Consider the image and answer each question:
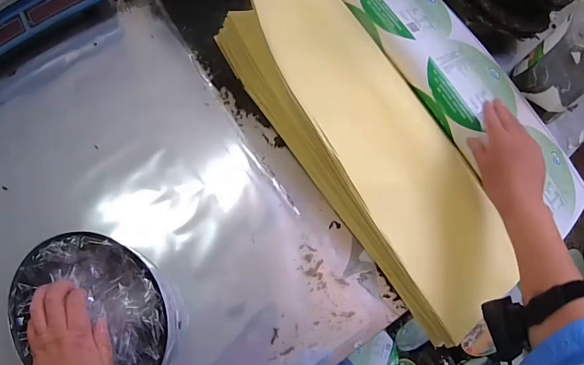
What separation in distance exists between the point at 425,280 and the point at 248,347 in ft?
0.703

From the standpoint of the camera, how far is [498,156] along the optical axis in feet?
1.312

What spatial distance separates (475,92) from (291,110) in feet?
0.849

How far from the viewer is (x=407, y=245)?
44.3 cm

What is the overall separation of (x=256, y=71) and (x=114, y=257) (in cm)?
26.6

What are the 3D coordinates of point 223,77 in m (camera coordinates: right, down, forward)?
(-0.091, -0.137, 0.518)

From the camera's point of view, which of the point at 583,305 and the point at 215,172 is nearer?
the point at 583,305

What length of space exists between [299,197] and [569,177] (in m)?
0.401

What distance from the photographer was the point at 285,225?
1.535 ft

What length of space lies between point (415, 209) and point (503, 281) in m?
0.159

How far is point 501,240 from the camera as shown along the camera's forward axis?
47.0 centimetres

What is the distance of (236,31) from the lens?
0.471m

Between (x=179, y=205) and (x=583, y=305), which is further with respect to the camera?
(x=179, y=205)

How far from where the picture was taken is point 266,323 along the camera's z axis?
434 mm

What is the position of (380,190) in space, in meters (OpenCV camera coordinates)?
(0.097, 0.009, 0.443)

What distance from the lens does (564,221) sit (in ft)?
1.550

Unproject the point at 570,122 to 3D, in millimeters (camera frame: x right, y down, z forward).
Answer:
(490, -103, 594)

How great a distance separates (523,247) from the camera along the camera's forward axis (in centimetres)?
36.8

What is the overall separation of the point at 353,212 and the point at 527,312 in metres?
0.221

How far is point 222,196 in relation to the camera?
46.8 centimetres
